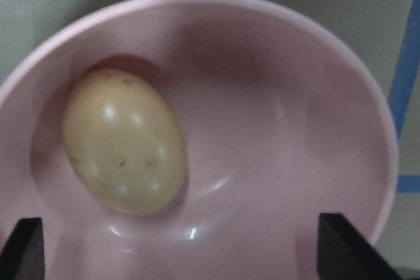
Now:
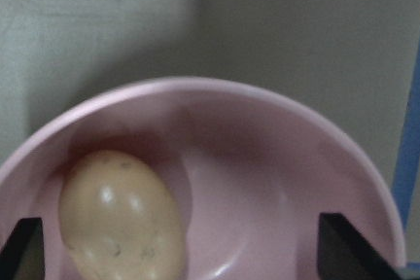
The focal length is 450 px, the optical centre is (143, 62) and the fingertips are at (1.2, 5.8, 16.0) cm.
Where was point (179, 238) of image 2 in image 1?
[180, 151]
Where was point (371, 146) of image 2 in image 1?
[371, 62]
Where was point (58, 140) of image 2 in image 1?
[59, 58]
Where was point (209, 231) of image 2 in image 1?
[209, 148]
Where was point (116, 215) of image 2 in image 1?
[119, 130]
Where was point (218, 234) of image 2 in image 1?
[217, 150]
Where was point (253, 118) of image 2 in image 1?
[255, 35]
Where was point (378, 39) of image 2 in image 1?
out of view
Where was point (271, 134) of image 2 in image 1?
[273, 52]
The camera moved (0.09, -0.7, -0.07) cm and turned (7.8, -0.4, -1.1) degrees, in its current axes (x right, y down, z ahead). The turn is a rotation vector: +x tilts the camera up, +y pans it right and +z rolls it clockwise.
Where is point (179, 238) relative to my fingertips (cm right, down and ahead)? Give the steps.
In image 1: (180, 151)
Lens distortion: small
Corrected for the turn = (180, 151) rotated by (-7.8, 0.4, 1.1) degrees = (182, 218)
Disparity in y = 218 - 238 = -20 px
Pixels from centre = 218 - 62 = 156 px
Depth = (focal length * move down - pixels from centre * move ahead) / disparity = (450 * (-0.7) - 156 * (-0.07)) / (-20) = (-315 - (-10.92)) / (-20) = -304.08 / (-20) = 15.2 cm
Right of the camera = (x - centre x) * depth / focal length = (179 - 143) * 15.2 / 450 = 1.2 cm
Down from the camera = (y - centre y) * depth / focal length = (238 - 62) * 15.2 / 450 = 5.9 cm
Offset = (right, down, depth) - fingertips = (1.2, 5.9, 15.2) - (1.2, 5.8, 16.0) = (0.0, 0.1, -0.8) cm
Would closing now pinch that exact spot? yes
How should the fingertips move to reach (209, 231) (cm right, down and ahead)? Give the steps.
In image 1: (209, 148)
Lens distortion: small
Corrected for the turn = (209, 148) rotated by (-7.8, 0.4, 1.1) degrees = (212, 215)
Disparity in y = 215 - 231 = -16 px
Pixels from centre = 215 - 62 = 153 px
Depth = (focal length * move down - pixels from centre * move ahead) / disparity = (450 * (-0.7) - 153 * (-0.07)) / (-16) = (-315 - (-10.71)) / (-16) = -304.29 / (-16) = 19.0 cm
Right of the camera = (x - centre x) * depth / focal length = (209 - 143) * 19.0 / 450 = 2.8 cm
Down from the camera = (y - centre y) * depth / focal length = (231 - 62) * 19.0 / 450 = 7.1 cm
Offset = (right, down, depth) - fingertips = (2.8, 7.1, 19.0) - (1.2, 5.8, 16.0) = (1.6, 1.3, 3.0) cm
Would closing now pinch that exact spot? no
